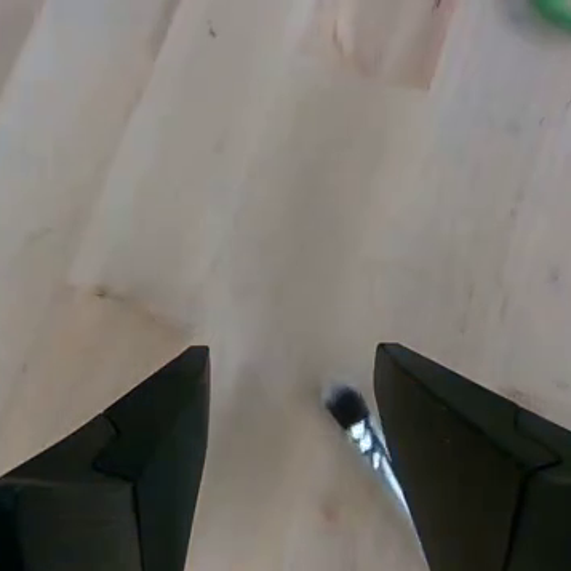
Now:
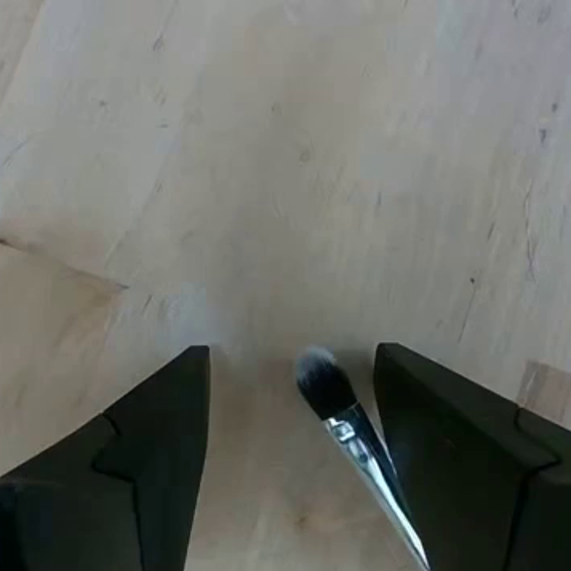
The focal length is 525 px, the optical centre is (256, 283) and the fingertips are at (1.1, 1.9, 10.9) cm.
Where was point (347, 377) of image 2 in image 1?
[362, 395]
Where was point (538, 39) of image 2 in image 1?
[510, 144]
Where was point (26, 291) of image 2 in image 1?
[118, 332]
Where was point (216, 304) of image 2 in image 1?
[262, 343]
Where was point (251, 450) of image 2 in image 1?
[286, 461]
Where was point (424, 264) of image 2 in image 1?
[422, 317]
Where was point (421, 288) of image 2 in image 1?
[421, 335]
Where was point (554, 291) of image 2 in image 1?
[523, 336]
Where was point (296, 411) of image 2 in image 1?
[324, 427]
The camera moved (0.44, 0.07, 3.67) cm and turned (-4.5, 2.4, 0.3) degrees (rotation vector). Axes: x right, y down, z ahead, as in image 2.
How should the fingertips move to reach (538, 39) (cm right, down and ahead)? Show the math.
In image 1: (510, 144)
Lens distortion: small
Corrected for the turn = (510, 144) rotated by (4.5, -2.4, -0.3) degrees = (488, 101)
Disparity in y = 101 - 39 = 62 px
Pixels from centre = 101 - 283 = -182 px
Depth = (focal length × move down - pixels from centre × move ahead) / disparity = (525 × 0.07 - (-182) × 3.67) / 62 = (36.75 - (-667.94)) / 62 = 704.69 / 62 = 11.4 cm
Right of the camera = (x - centre x) × depth / focal length = (538 - 256) × 11.4 / 525 = 6.1 cm
Down from the camera = (y - centre y) × depth / focal length = (39 - 283) × 11.4 / 525 = -5.3 cm
Offset = (right, down, depth) - fingertips = (6.1, -5.3, 11.4) - (1.1, 1.9, 10.9) = (5.0, -7.2, 0.5) cm
Is that point where the fingertips would close? no
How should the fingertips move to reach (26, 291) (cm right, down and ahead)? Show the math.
In image 1: (118, 332)
Lens distortion: small
Corrected for the turn = (118, 332) rotated by (4.5, -2.4, -0.3) degrees = (95, 292)
Disparity in x = 95 - 26 = 69 px
Pixels from centre = 95 - 256 = -161 px
Depth = (focal length × move right - pixels from centre × move ahead) / disparity = (525 × 0.44 - (-161) × 3.67) / 69 = (231 - (-590.87)) / 69 = 821.87 / 69 = 11.9 cm
Right of the camera = (x - centre x) × depth / focal length = (26 - 256) × 11.9 / 525 = -5.2 cm
Down from the camera = (y - centre y) × depth / focal length = (291 - 283) × 11.9 / 525 = 0.2 cm
Offset = (right, down, depth) - fingertips = (-5.2, 0.2, 11.9) - (1.1, 1.9, 10.9) = (-6.3, -1.7, 1.0) cm
Is that point where the fingertips would close? no
